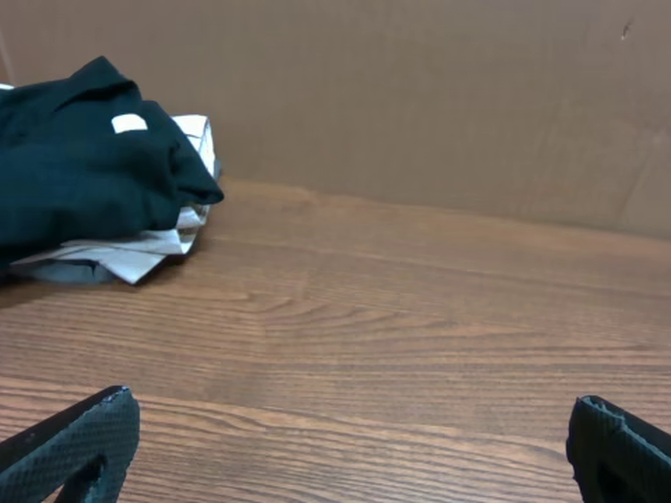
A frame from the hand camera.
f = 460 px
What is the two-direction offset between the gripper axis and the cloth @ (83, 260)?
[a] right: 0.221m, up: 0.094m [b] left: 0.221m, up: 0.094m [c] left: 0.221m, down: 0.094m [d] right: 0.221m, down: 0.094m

[c] left: 0.221m, down: 0.094m

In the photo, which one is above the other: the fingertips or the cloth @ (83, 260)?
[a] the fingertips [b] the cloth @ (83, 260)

[b] the cloth @ (83, 260)

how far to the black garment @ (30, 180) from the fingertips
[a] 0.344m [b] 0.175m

[a] 0.344m

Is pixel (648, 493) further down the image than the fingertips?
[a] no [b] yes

[b] yes

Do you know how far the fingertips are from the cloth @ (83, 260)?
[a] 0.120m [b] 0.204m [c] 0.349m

[c] 0.349m

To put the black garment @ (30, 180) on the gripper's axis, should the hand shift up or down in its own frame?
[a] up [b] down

[b] down

